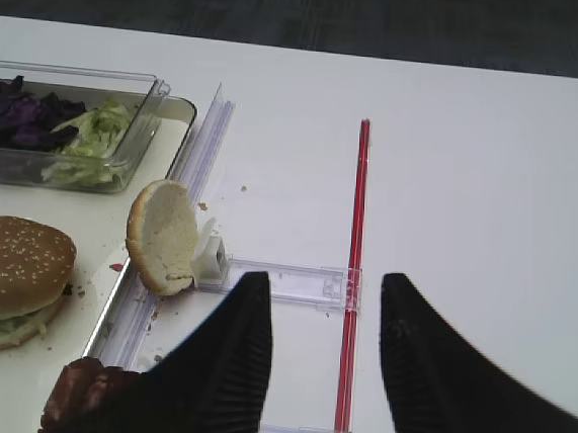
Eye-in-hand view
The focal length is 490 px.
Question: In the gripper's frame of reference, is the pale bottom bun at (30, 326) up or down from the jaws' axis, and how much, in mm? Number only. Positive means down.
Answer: 163

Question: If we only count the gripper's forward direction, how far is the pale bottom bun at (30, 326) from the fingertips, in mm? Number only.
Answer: 201

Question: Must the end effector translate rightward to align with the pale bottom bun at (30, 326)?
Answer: no

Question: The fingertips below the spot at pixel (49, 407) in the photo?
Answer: no

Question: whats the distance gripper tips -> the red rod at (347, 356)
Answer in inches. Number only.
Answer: 1.5

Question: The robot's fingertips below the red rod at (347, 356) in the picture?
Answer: no

